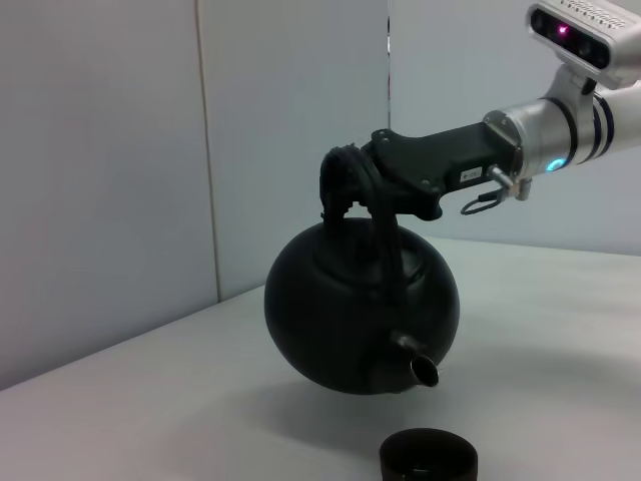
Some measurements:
What's the camera depth reading for the grey panelled wall located at (151, 150)? Answer in m. Format: JSON
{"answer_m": 0.597}

Find the distance between the teapot located at (351, 312) and the camera. Answer in m. Format: JSON
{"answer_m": 0.355}

Can you tell if the teacup located at (428, 458) is more than 0.7 m away from the camera? Format: JSON
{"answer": false}

